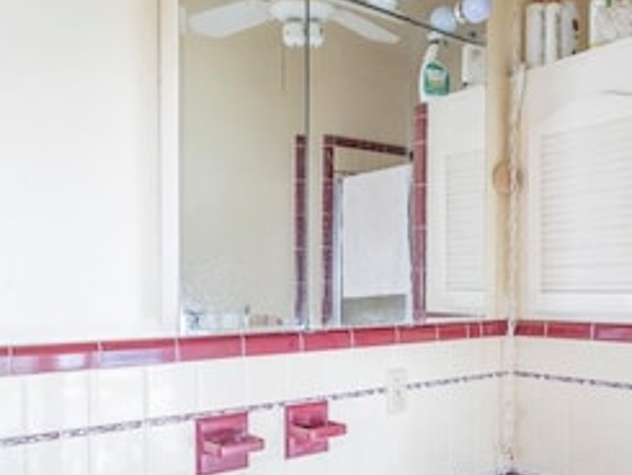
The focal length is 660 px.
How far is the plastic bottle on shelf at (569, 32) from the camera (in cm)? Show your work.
Edge pixels: (569, 0), (569, 56)
Actual size ≈ 15.2 cm
Apparent size = 56 - 0 = 56 px
Distance = focal length · actual size / apparent size = 660 · 15.2 / 56 = 179.1 cm
